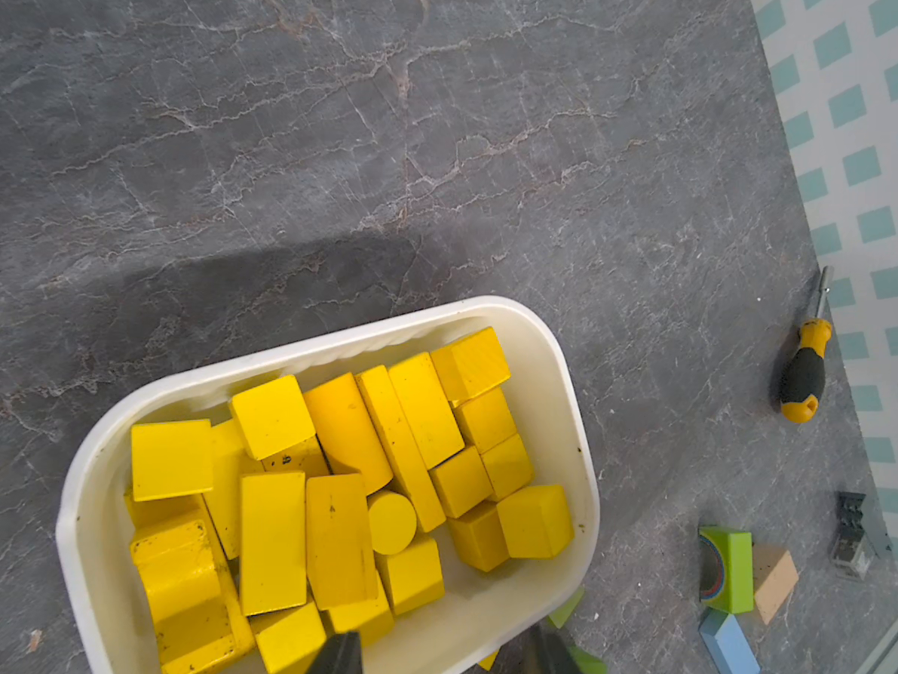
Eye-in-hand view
Quick check: the yellow rectangular block located at column 274, row 493 wider than 62 millimetres? Write 1 for yes and 0 for no.
0
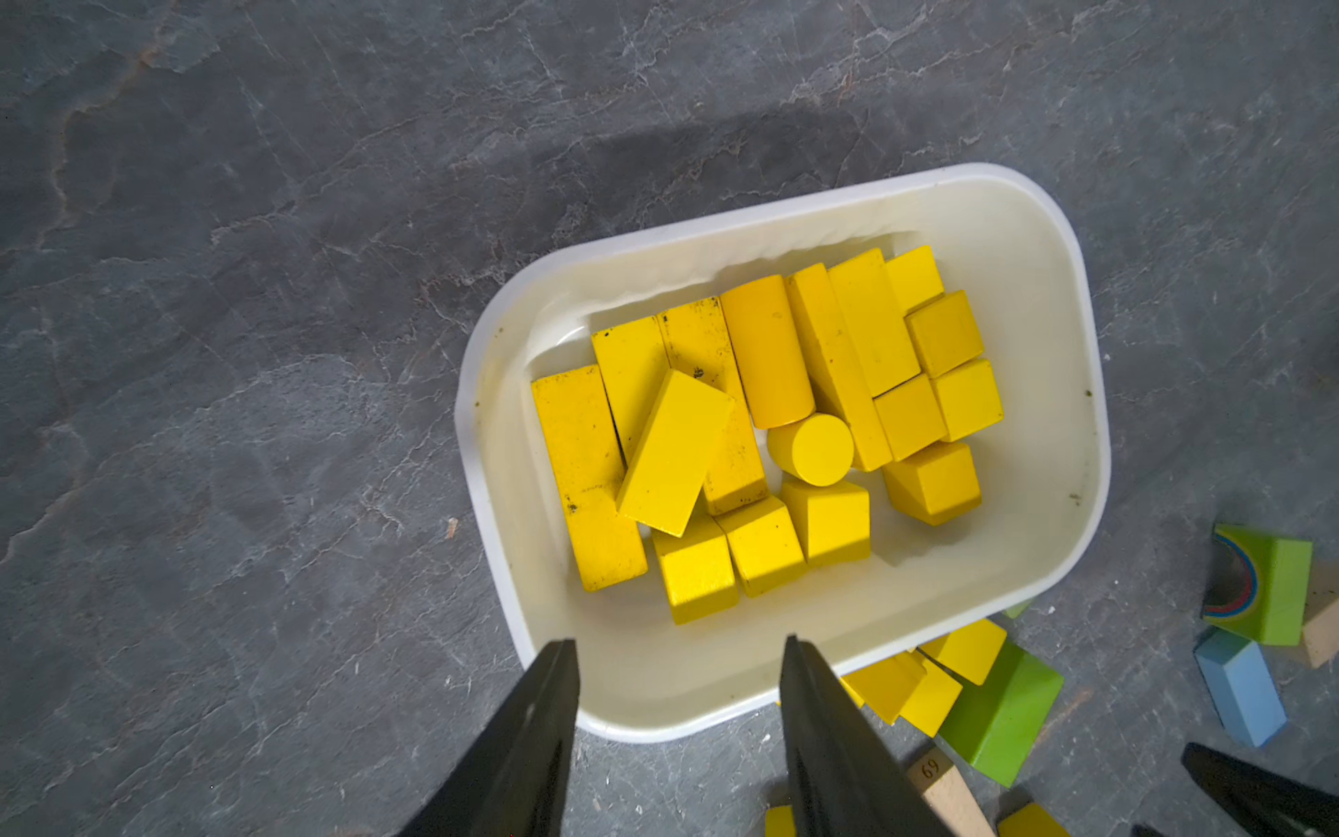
Quick check: the white plastic tub located at column 671, row 678 wider than 100 millimetres? Write 1 for yes and 0 for no.
1
